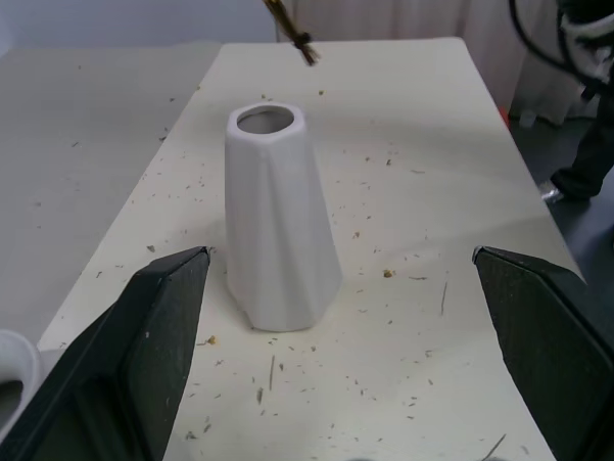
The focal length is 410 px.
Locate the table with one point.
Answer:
[435, 137]

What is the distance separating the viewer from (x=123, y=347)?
0.202ft

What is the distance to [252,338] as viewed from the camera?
27.3cm

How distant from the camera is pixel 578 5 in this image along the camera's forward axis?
252 mm

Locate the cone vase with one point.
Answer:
(277, 219)

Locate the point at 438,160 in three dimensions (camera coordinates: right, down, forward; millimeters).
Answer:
(131, -69, 400)

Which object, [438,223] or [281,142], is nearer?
[281,142]

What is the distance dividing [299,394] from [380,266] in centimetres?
11.5

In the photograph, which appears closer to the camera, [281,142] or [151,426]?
[151,426]

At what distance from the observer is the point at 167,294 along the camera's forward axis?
0.07 meters

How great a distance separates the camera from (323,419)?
0.23 metres

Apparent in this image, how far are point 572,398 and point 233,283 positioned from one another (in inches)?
8.52

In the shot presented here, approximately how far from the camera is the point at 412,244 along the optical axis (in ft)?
1.06

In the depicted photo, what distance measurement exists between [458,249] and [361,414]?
15.2 cm

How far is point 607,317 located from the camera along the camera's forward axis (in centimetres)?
6.7

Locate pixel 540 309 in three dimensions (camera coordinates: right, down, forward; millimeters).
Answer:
(45, 15, 77)

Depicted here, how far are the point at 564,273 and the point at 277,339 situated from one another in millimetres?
216

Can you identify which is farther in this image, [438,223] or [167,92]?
[167,92]

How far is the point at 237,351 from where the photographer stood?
26.7cm
